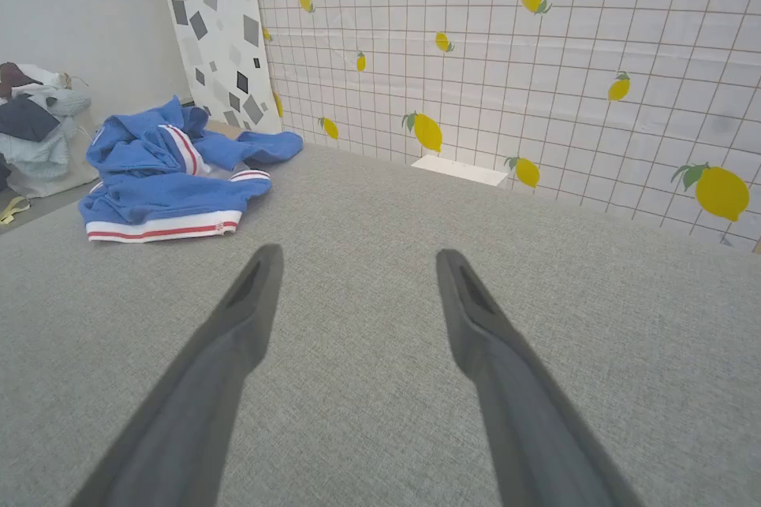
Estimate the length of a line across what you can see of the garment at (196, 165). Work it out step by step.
Physical size ≈ 20.7 cm
Endpoints: (100, 175), (292, 156)
Apparent size = √((292 − 100)² + (175 − 156)²) = 193 px
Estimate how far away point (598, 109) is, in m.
0.705
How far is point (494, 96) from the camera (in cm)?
81.5
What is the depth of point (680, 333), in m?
0.221
